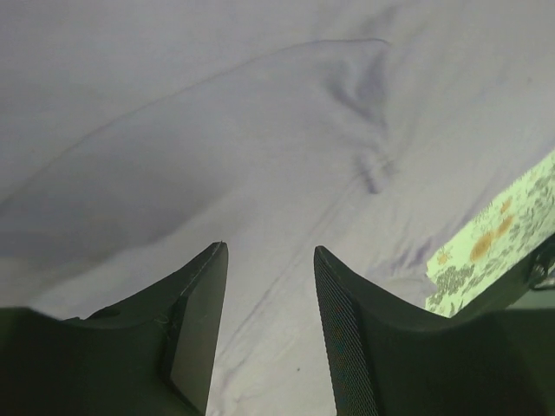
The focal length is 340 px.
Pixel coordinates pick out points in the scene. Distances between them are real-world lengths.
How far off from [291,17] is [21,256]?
0.161m

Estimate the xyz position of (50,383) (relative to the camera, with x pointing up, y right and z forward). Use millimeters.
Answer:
(-20, -25, 38)

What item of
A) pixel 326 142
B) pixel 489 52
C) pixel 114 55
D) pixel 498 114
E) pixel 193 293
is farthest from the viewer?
pixel 498 114

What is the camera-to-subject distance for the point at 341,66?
0.184 meters

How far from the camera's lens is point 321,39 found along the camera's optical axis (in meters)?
0.170

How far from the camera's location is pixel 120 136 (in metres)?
0.143

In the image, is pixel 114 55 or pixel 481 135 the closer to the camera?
pixel 114 55

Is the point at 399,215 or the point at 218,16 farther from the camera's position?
the point at 399,215

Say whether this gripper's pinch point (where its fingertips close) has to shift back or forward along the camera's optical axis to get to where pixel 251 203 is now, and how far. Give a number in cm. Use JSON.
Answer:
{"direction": "forward", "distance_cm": 4.5}

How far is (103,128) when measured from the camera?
0.454ft

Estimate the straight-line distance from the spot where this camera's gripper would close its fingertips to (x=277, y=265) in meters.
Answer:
0.082

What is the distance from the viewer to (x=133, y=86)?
13.7 centimetres

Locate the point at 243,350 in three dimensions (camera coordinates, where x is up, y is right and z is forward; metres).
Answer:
(-0.104, -0.020, 0.253)

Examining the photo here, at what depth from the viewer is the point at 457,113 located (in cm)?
25.6

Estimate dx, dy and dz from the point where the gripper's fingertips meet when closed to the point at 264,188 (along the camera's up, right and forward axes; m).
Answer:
(0.031, -0.002, 0.045)

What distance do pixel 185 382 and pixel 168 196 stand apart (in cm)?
10.2

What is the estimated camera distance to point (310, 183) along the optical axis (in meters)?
0.211

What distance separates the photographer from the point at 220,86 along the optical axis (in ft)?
0.509

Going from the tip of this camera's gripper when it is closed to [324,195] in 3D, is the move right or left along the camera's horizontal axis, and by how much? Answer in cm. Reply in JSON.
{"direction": "right", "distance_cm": 3.7}

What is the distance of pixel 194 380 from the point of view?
0.091m

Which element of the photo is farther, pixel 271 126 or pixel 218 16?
pixel 271 126

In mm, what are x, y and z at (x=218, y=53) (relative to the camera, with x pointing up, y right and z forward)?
(69, -23, 148)

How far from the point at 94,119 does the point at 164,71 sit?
0.112 feet

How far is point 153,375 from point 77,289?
126 millimetres

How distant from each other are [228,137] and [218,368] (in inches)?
6.77

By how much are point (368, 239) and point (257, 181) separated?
12.3 centimetres

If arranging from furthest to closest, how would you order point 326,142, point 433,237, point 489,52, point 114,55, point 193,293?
point 433,237
point 489,52
point 326,142
point 114,55
point 193,293
